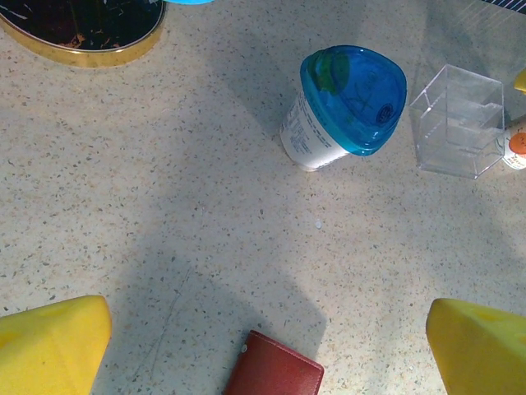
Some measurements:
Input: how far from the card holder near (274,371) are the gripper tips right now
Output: 19.9 centimetres away.
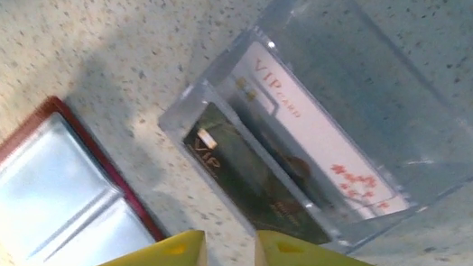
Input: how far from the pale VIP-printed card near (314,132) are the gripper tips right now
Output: 7.8 centimetres away.
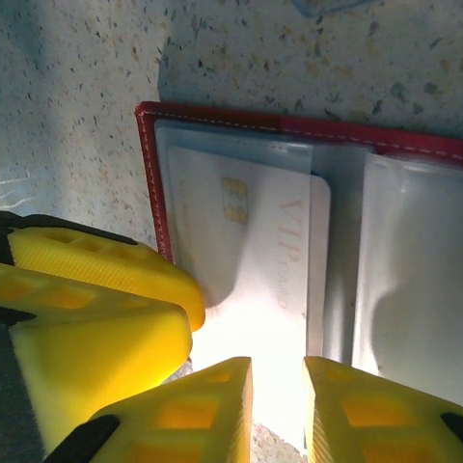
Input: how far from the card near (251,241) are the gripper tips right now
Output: 3.4 centimetres away.
